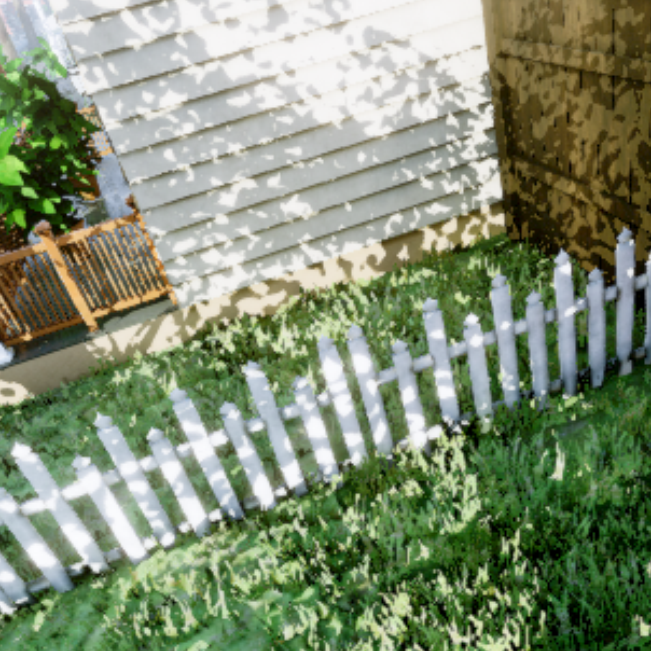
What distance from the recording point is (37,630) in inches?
168

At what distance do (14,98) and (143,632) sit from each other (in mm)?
8892

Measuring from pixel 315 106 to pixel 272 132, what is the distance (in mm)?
460

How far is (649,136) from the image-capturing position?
487 cm

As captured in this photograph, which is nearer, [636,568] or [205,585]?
[636,568]

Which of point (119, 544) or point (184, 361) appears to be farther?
point (184, 361)

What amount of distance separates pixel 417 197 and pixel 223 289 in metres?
2.18

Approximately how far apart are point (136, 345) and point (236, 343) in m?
1.07

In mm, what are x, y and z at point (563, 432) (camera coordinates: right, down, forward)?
(1667, 759, 4633)

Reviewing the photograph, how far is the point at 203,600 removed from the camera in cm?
408

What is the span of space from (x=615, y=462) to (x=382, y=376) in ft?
5.06

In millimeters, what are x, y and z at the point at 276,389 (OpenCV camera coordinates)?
(-403, 584, 5968)

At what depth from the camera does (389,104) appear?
686cm

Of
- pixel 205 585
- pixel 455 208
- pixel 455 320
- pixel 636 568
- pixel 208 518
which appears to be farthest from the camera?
pixel 455 208

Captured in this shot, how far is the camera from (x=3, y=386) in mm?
7002

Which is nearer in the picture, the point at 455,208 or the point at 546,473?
the point at 546,473

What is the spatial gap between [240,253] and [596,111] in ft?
11.3

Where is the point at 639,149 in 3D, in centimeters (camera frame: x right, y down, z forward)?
(226, -122, 502)

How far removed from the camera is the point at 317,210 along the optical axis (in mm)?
7066

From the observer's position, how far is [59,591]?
4485 mm

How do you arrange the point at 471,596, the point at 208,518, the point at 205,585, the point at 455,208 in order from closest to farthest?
the point at 471,596 < the point at 205,585 < the point at 208,518 < the point at 455,208

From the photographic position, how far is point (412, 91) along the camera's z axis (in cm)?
685

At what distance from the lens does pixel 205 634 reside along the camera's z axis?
384 centimetres
